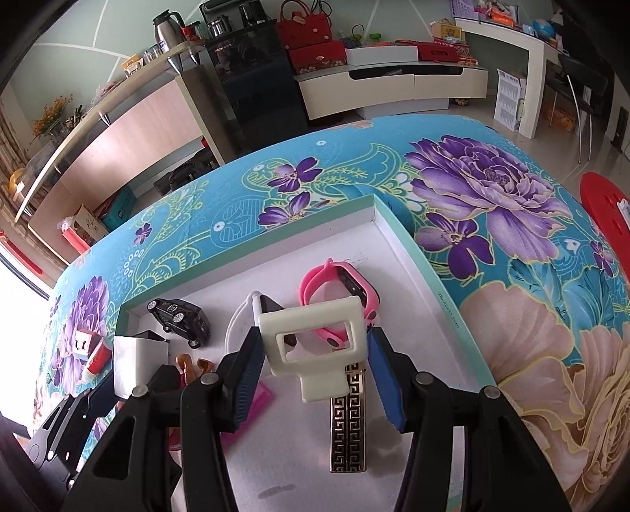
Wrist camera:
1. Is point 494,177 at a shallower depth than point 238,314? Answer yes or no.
No.
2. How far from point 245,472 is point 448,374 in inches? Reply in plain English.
A straight line from point 448,374 to point 245,472 would be 6.2 in long.
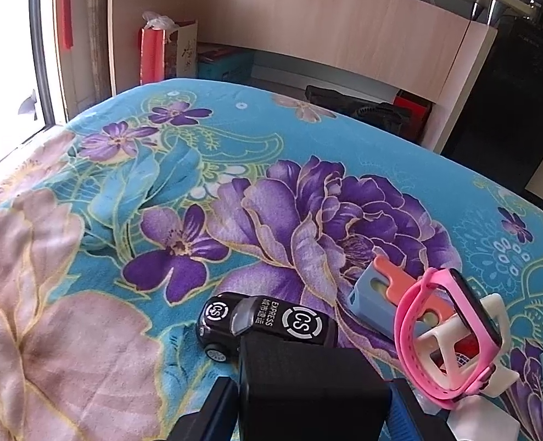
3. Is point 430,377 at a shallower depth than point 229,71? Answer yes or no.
Yes.
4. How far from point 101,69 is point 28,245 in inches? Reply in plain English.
A straight line from point 28,245 to point 101,69 would be 51.9 in long.
